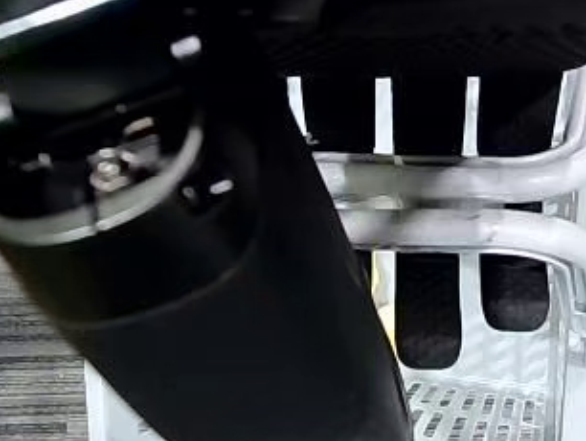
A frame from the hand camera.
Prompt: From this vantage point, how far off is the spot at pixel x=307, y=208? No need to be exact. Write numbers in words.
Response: sixty-six millimetres

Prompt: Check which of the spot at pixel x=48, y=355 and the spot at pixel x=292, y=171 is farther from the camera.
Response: the spot at pixel x=48, y=355

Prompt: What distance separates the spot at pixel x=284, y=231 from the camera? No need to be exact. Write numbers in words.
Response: sixty-three millimetres

